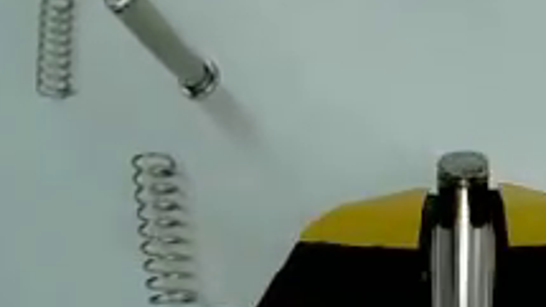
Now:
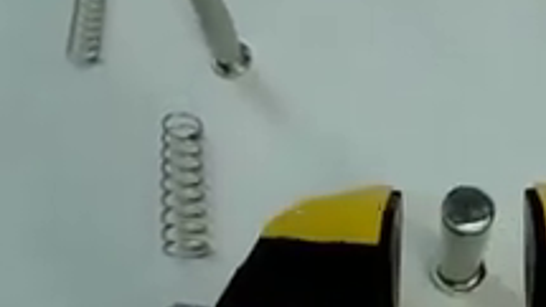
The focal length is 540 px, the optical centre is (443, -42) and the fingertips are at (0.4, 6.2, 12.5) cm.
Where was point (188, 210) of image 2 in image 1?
[169, 254]
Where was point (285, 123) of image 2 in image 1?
[256, 142]
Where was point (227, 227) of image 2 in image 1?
[209, 268]
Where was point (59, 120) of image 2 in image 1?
[40, 161]
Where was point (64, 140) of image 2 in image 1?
[47, 184]
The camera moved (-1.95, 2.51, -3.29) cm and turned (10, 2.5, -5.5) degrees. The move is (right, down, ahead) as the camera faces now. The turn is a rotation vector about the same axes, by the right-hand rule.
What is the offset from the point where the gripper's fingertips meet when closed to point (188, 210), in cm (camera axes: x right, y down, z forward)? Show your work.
In image 1: (169, 254)
Lens distortion: too large to triangulate
Estimated depth ≈ 15.2 cm
Right of the camera ≈ -8.6 cm
Down from the camera ≈ 8.5 cm
Offset = (right, down, depth) − fingertips = (-8.6, 8.5, 15.2) − (0.4, 6.2, 12.5) = (-9.0, 2.3, 2.7) cm
Would closing now pinch that exact spot? no
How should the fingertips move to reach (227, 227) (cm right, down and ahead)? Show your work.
In image 1: (209, 268)
Lens distortion: too large to triangulate
Estimated depth ≈ 14.9 cm
Right of the camera ≈ -7.0 cm
Down from the camera ≈ 8.7 cm
Offset = (right, down, depth) − fingertips = (-7.0, 8.7, 14.9) − (0.4, 6.2, 12.5) = (-7.4, 2.5, 2.4) cm
Would closing now pinch that exact spot? no
